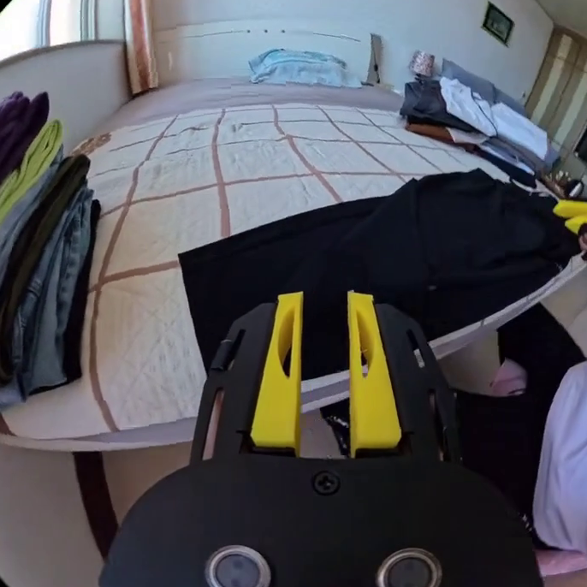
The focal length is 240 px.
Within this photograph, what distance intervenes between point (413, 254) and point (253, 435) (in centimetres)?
32.1

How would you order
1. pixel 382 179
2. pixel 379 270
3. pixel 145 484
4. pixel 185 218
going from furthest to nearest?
pixel 145 484, pixel 382 179, pixel 185 218, pixel 379 270

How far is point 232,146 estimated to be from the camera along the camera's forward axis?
49.8 cm

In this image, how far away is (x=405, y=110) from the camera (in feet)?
2.290

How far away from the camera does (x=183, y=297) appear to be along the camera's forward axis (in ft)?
0.840

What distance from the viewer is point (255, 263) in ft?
0.932

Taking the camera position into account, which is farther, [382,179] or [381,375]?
[382,179]

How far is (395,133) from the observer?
67.4 centimetres

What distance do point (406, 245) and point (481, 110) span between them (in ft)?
2.805

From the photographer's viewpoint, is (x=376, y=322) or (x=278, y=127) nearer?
(x=376, y=322)

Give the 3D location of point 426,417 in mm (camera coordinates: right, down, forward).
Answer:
(40, 38, 60)

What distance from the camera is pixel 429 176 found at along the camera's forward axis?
0.425 meters

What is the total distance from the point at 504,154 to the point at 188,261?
1.090 metres

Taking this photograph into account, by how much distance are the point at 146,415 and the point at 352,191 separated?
448 mm

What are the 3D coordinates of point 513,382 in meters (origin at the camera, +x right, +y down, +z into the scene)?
(0.562, 0.228, 0.425)

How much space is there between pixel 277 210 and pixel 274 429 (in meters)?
0.332

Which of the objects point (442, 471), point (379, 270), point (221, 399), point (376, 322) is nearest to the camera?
point (442, 471)

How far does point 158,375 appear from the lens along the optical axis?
22.2cm

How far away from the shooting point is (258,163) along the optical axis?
1.469ft

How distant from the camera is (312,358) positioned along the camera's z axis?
250mm

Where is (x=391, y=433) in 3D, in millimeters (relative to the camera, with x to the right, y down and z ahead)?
(28, 41, 59)

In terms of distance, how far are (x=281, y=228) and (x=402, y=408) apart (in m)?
0.278

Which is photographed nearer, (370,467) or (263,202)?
(370,467)
